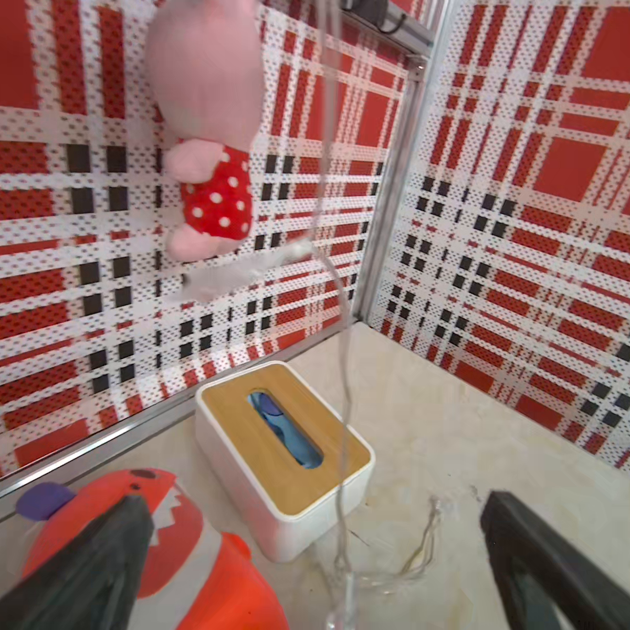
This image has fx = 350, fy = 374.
What distance separates the tissue box from the camera, in meters? Leave out the unit. 0.378
Planning a pinch grasp: is the tissue box narrower than the 0.18 m finger gap? Return a boolean. True
what is distance of the pink plush toy to the camera
Answer in meters. Leave out the unit. 0.252
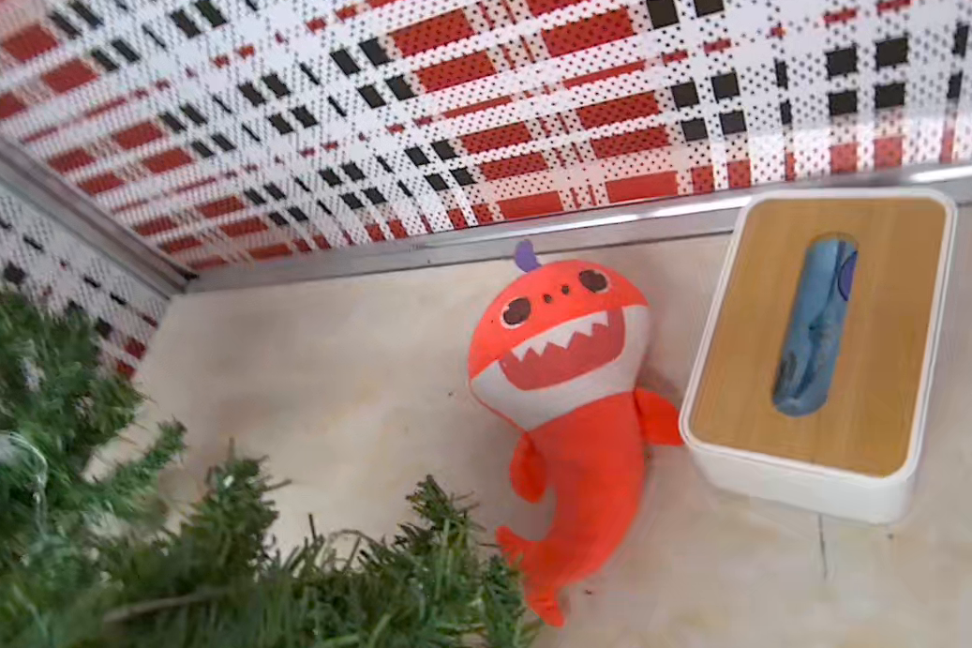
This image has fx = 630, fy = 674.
What distance separates the orange shark plush from the camera, in meters? Leave out the unit. 0.392
what is distance of the wood-lidded tissue box to the camera
Answer in meters. Leave out the unit. 0.355
